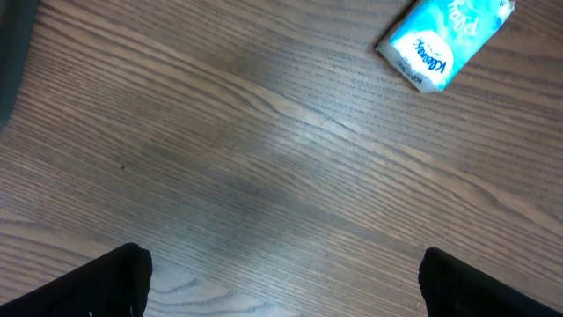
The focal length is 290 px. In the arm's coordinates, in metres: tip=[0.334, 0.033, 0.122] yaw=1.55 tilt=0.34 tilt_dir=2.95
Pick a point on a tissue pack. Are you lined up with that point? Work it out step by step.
Tissue pack: pixel (433, 42)
Going straight down, the gripper lands at: (270, 182)
Error right in the picture ≈ 0.106 m
Error up in the picture ≈ 0.100 m
Picture right, in the arm's axes = (cos(yaw), sin(yaw)) = (cos(1.55), sin(1.55)) = (0.021, 1.000)
Picture up, in the arm's axes = (-sin(yaw), cos(yaw)) = (-1.000, 0.021)
Move = error right * picture right + error up * picture up = 0.106 * (0.021, 1.000) + 0.100 * (-1.000, 0.021) = (-0.098, 0.108) m
New position = tip + move = (0.334, 0.033) + (-0.098, 0.108) = (0.236, 0.141) m
Distance to move = sqrt((-0.098)^2 + 0.108^2) = 0.146 m
Lined up (within 0.02 m)? 0.146 >= 0.02, so no
